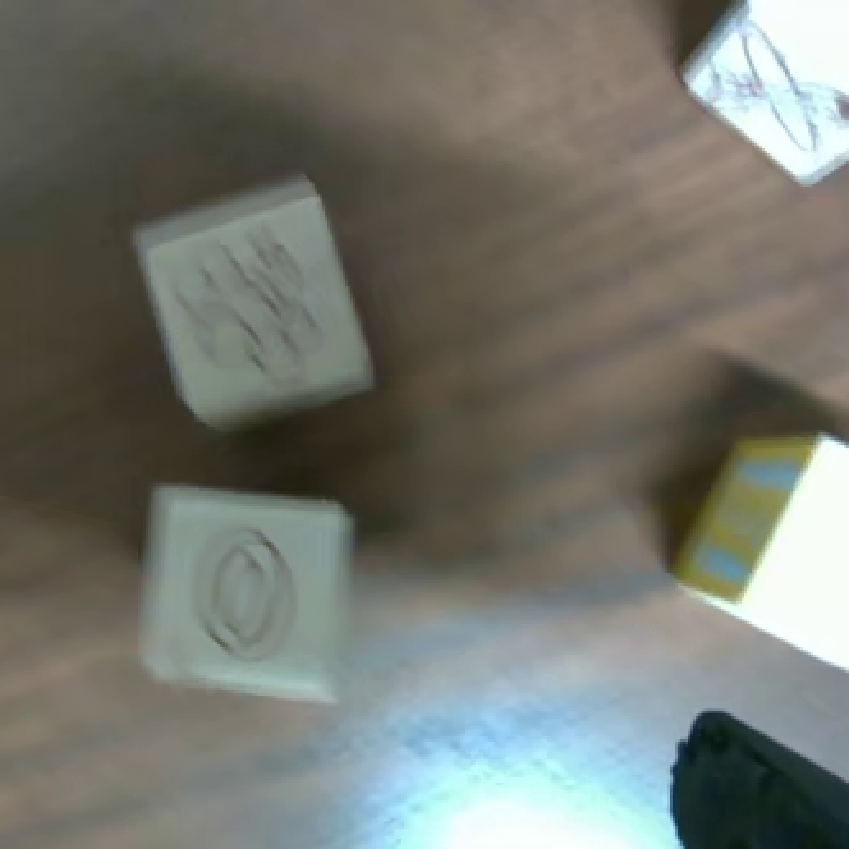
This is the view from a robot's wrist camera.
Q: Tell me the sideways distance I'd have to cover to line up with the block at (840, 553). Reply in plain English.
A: The arm's lateral step to align the jaws with the block at (840, 553) is 8.4 cm to the right.
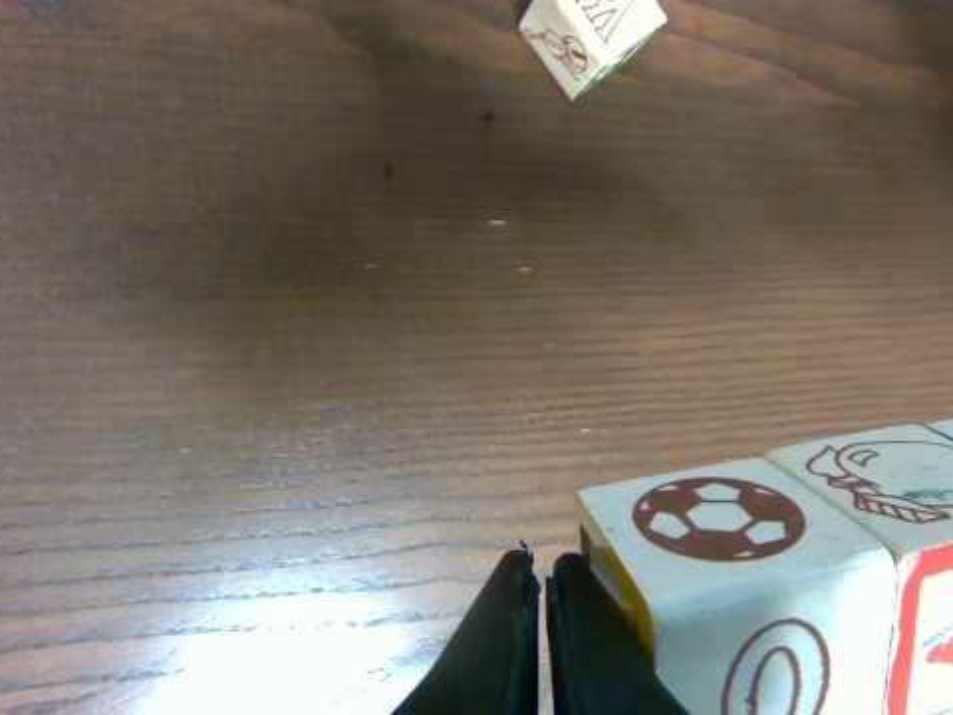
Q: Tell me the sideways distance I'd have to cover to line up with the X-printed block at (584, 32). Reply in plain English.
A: The arm's lateral step to align the jaws with the X-printed block at (584, 32) is 1.2 cm to the right.
